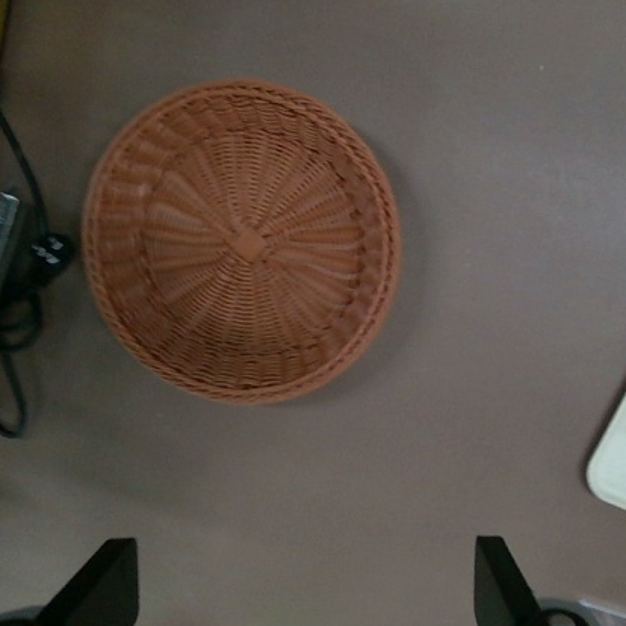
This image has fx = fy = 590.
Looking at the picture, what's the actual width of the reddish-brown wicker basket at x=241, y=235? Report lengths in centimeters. 28.7
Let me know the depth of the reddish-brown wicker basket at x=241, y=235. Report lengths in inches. 22.3
